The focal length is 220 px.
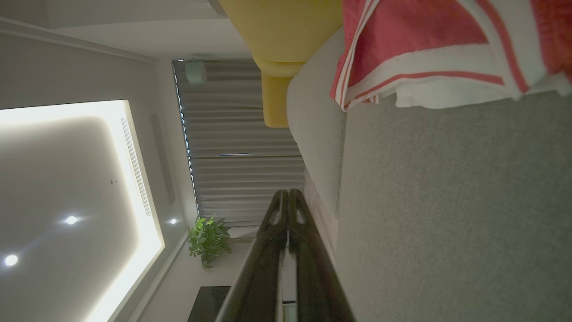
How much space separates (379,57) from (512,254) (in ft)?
0.52

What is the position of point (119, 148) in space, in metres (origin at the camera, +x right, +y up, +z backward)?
(-2.023, 0.366, -2.627)

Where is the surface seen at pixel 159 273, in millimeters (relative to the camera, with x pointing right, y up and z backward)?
(-1857, -1378, -3188)

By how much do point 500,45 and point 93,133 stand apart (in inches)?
119.58

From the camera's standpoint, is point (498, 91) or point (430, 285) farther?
point (430, 285)

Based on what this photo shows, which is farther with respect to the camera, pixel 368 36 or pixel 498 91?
pixel 368 36

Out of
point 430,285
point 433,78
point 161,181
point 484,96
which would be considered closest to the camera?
point 484,96

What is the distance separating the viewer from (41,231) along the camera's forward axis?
5.712 feet

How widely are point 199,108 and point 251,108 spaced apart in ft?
2.72

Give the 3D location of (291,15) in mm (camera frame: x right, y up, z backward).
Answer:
(13, 421, -560)

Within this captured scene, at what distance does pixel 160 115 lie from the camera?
3.41 metres

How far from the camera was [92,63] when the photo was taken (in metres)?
2.14

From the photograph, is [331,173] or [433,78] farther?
[331,173]

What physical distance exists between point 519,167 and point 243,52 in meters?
3.26

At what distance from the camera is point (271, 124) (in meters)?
2.84

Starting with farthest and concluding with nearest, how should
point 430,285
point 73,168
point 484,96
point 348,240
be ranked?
point 73,168
point 348,240
point 430,285
point 484,96

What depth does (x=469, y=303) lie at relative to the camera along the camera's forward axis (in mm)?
137

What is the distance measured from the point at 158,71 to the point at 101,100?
1.23 meters

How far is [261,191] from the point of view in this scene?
410.3cm

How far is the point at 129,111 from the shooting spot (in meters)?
2.67

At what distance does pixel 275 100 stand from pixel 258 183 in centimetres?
173.8

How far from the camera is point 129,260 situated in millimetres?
2833

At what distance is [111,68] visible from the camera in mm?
2395
